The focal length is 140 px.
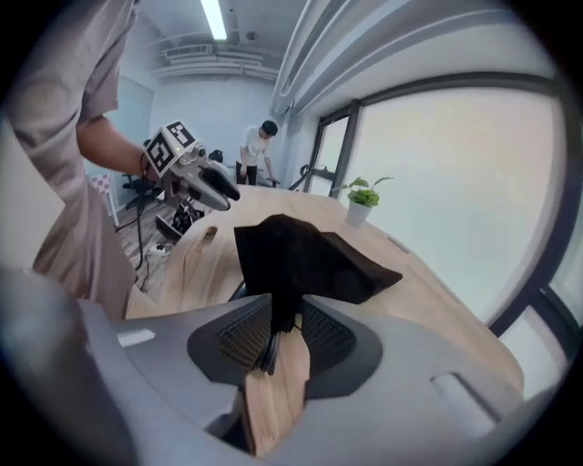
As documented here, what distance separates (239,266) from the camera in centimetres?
25.2

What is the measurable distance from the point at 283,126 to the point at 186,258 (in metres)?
3.007

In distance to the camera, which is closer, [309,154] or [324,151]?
[324,151]

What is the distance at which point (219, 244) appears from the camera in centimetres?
29.8

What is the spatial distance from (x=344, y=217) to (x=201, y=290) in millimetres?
646

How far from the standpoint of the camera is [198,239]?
296mm

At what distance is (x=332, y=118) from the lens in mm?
1516

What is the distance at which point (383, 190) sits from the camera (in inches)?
36.50

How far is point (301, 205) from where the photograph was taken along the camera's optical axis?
0.694m

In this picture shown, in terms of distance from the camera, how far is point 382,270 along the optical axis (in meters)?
0.260

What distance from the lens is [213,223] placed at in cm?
37.7

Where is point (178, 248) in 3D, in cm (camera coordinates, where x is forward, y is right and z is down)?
(25.3, -24.5, 4.2)

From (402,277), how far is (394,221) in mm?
747

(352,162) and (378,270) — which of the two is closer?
(378,270)

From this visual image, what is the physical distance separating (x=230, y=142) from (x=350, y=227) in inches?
119.31

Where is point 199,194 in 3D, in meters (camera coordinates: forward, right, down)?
(0.224, -0.167, -0.066)

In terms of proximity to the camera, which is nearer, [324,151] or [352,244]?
[352,244]
